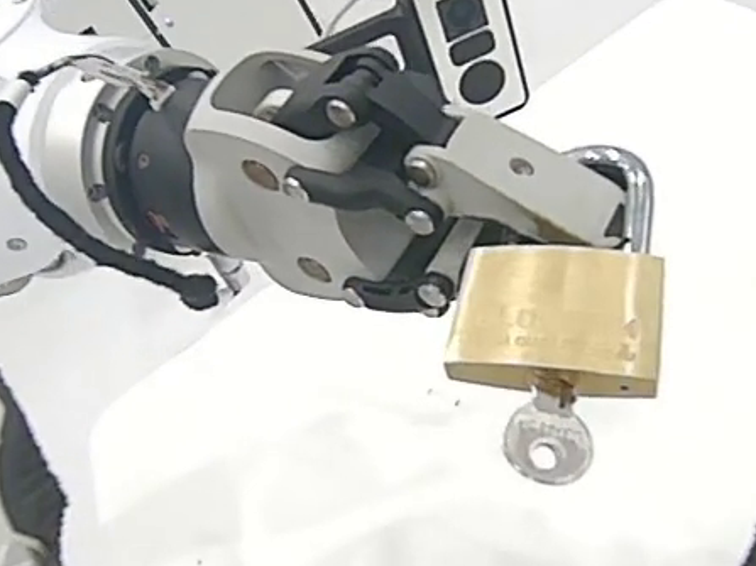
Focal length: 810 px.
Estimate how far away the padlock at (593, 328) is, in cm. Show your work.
Actual span ≈ 4.5 cm
Edge pixels: (510, 247), (655, 389)
Apparent span = sqrt((655 - 510)^2 + (389 - 247)^2) = 203 px
Depth = focal length * actual span / apparent span = 810 * 4.5 / 203 = 18.0 cm
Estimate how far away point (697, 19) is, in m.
0.610
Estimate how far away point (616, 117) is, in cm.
58.4
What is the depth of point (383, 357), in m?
0.536
